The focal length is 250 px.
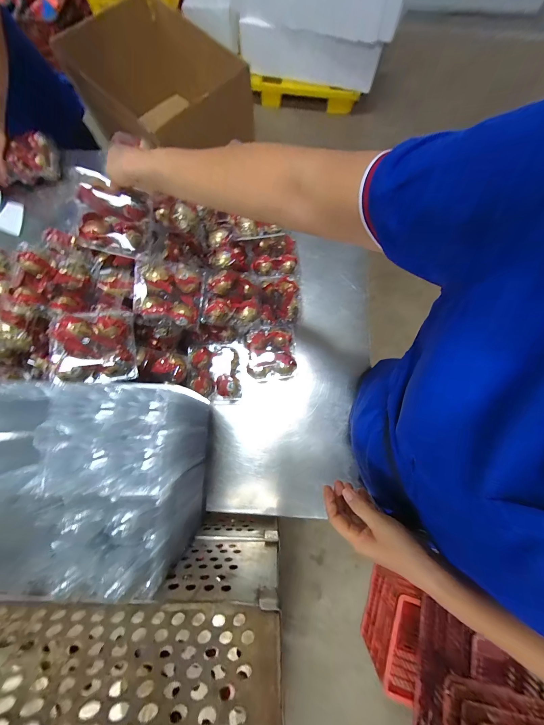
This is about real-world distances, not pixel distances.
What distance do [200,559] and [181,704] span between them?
0.192m

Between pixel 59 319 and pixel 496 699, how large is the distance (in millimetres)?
1260

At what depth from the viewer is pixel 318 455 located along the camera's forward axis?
53.6 centimetres

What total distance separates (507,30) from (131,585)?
112.39 inches

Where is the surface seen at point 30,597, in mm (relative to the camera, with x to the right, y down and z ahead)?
(-285, 277, 299)

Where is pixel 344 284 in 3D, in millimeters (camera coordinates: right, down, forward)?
(173, -185, 604)

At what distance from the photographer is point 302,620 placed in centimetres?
108.7

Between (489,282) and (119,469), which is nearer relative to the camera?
(489,282)

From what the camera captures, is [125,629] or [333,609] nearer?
[125,629]

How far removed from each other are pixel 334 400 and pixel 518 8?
2395mm

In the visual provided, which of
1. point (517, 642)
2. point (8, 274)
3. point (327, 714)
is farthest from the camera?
point (327, 714)

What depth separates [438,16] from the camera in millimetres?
1321

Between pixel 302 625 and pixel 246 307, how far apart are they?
4.493 ft

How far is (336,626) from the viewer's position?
3.687 ft

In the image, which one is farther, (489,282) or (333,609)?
(333,609)

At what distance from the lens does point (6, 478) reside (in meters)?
0.276

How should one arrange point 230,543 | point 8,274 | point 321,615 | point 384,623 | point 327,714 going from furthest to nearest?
point 327,714 > point 321,615 > point 384,623 > point 8,274 > point 230,543

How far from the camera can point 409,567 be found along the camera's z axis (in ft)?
0.931

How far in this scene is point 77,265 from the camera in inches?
17.73

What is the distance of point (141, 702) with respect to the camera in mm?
194

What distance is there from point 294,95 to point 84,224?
5.343ft

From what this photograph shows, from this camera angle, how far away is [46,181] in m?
0.697

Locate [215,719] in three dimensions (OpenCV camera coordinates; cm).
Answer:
(-4.0, 25.7, 18.3)
